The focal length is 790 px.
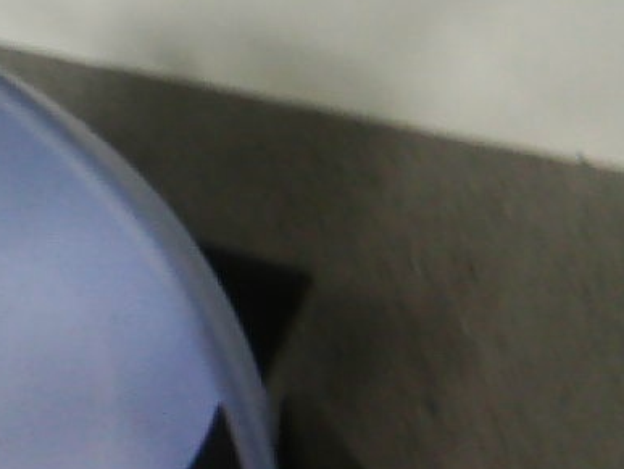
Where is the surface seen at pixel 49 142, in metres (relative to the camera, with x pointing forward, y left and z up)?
(0.093, 0.031, 0.011)

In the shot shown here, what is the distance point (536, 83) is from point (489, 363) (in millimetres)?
143

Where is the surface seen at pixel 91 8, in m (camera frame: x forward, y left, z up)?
(0.453, 0.128, 0.130)

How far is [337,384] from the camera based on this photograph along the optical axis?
0.352 m

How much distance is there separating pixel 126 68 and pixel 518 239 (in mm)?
253

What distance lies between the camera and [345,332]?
36.5 centimetres

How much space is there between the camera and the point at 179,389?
0.432ft

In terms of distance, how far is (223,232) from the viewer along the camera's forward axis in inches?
15.61

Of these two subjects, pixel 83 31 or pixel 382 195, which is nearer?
pixel 382 195

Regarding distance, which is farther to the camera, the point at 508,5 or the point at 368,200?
the point at 368,200

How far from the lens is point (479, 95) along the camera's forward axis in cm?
41.6

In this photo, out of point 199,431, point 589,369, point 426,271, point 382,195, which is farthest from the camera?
point 382,195

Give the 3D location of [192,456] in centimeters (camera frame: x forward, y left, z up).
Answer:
(13.2, 2.0, -3.7)

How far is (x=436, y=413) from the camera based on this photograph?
1.120ft

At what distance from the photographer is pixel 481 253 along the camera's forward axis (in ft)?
1.246

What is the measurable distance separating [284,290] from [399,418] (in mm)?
79

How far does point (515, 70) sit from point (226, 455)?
33.7 centimetres

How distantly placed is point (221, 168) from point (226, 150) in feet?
0.041

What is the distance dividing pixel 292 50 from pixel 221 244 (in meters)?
0.116

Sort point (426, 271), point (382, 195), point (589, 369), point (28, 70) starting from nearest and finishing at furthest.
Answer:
point (589, 369) < point (426, 271) < point (382, 195) < point (28, 70)

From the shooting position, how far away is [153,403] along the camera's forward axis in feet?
0.443

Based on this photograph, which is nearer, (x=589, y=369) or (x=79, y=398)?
(x=79, y=398)

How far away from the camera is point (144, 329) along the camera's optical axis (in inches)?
5.19
